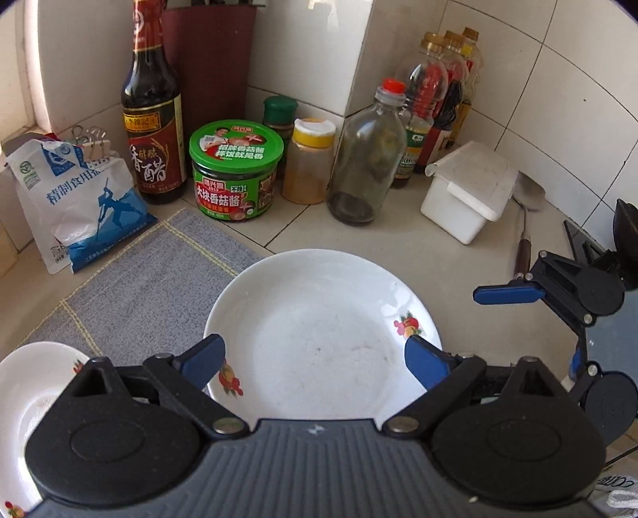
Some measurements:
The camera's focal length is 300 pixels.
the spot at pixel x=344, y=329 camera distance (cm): 25
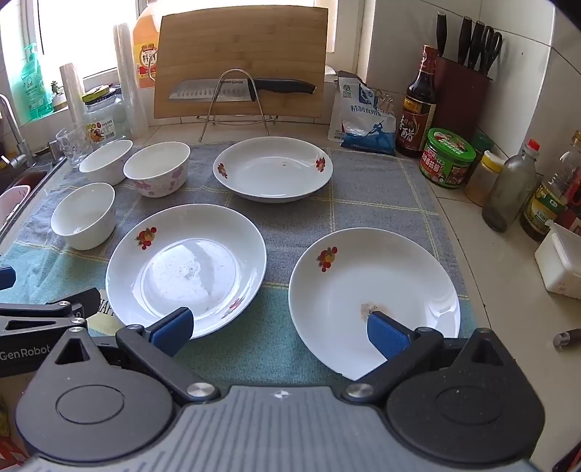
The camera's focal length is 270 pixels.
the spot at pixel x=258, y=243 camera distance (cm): 30
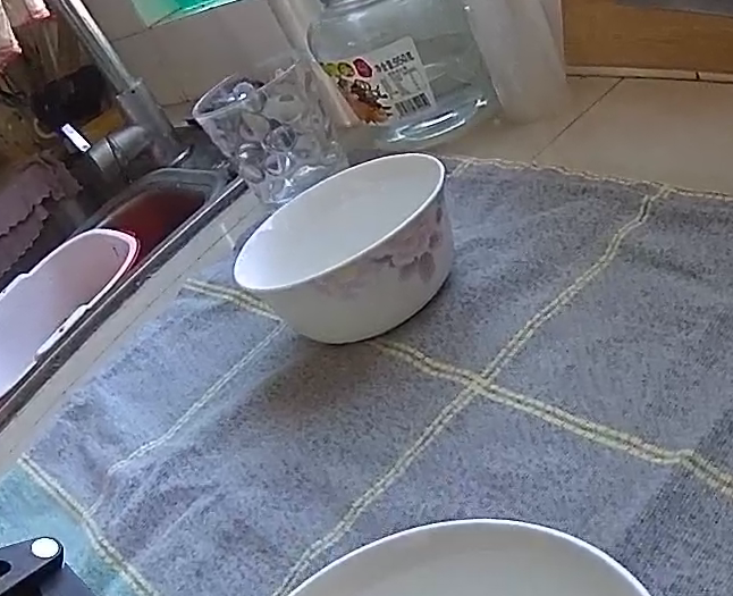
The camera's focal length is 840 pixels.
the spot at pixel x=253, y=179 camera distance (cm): 55
